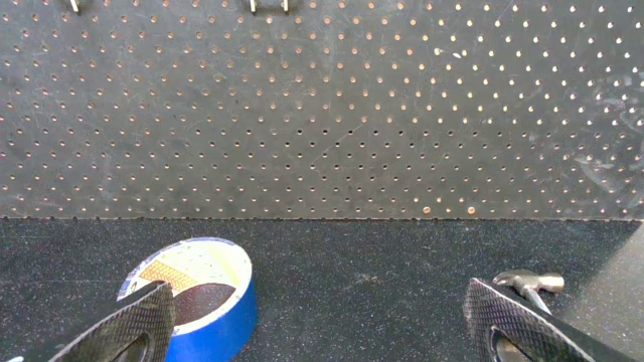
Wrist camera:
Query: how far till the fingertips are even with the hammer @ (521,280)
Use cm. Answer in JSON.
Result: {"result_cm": 13.2}
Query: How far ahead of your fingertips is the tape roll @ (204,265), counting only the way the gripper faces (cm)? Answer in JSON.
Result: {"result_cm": 14.1}
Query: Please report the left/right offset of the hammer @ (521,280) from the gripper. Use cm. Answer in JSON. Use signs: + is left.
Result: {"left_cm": -16.5}
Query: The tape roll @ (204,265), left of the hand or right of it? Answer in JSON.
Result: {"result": "left"}
